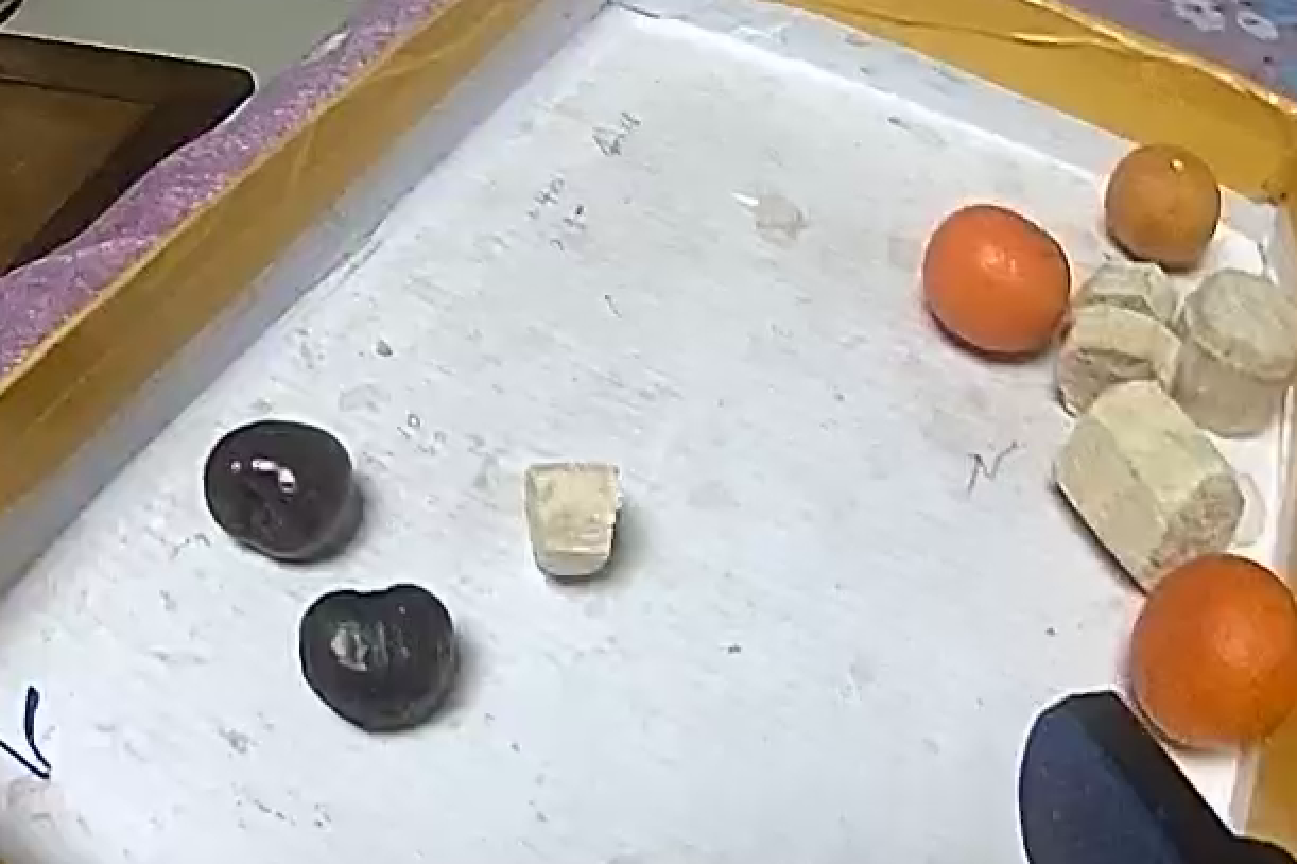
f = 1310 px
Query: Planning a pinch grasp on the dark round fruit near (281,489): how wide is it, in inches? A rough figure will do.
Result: 1
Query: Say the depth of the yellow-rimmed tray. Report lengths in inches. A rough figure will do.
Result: 12
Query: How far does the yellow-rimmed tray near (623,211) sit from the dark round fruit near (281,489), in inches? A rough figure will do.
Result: 5
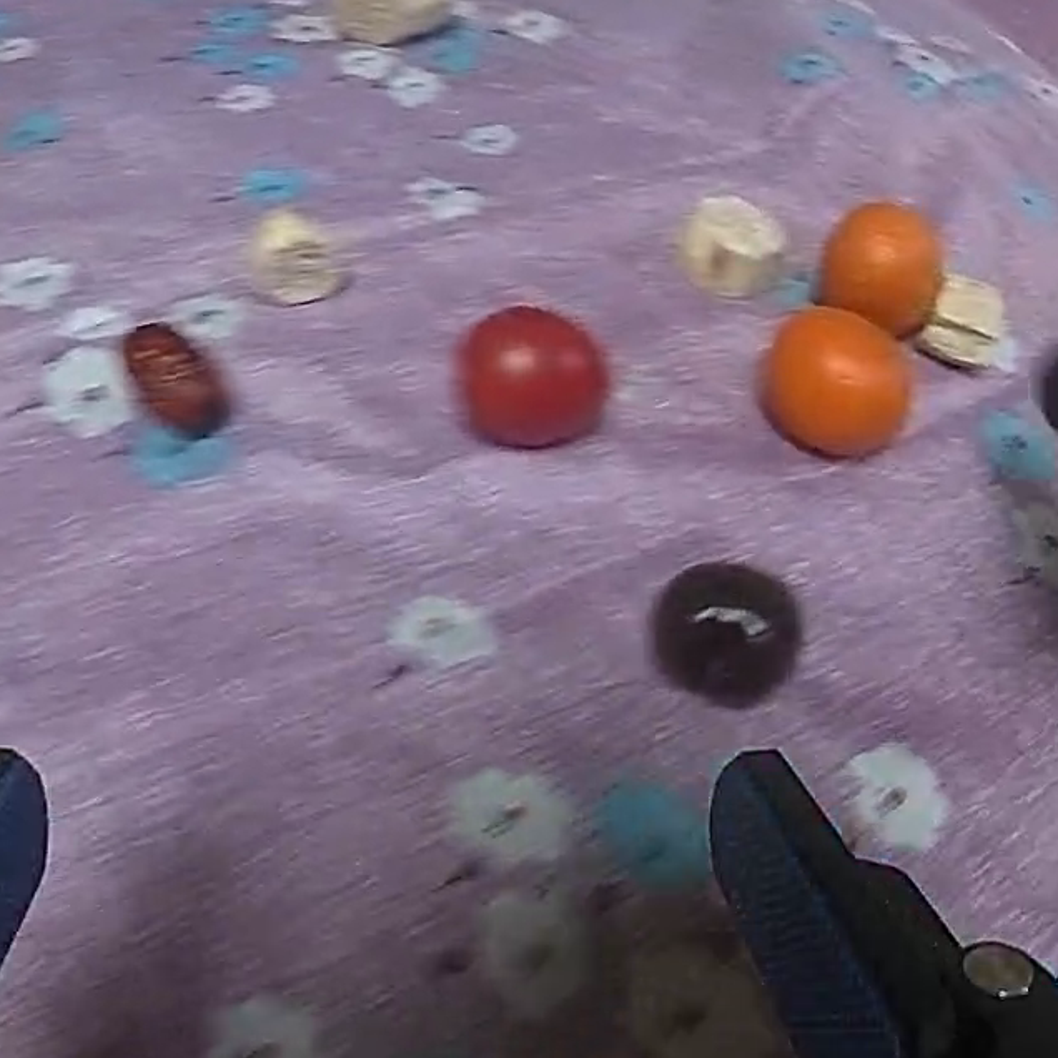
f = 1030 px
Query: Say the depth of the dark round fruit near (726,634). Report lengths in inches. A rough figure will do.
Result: 7
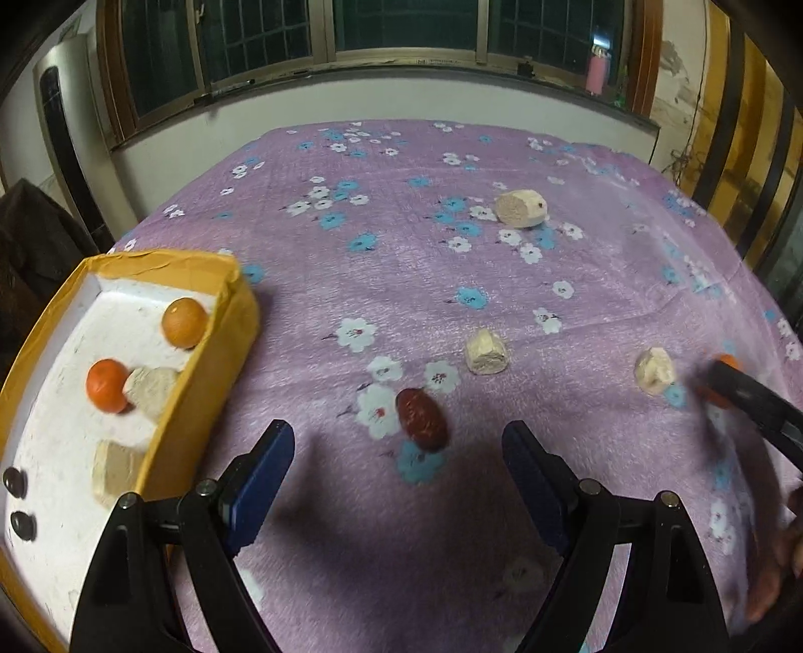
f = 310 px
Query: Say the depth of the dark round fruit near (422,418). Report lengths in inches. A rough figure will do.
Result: 5
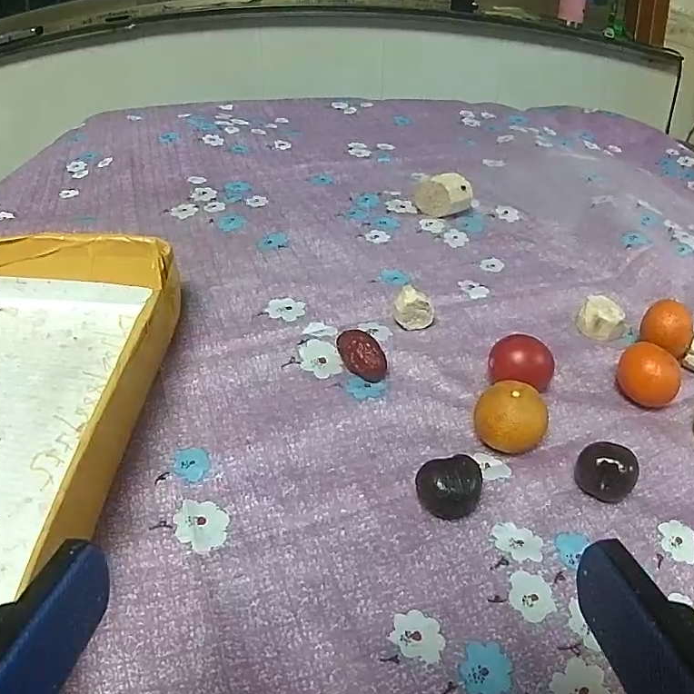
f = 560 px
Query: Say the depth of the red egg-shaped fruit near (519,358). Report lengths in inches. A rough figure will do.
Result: 10
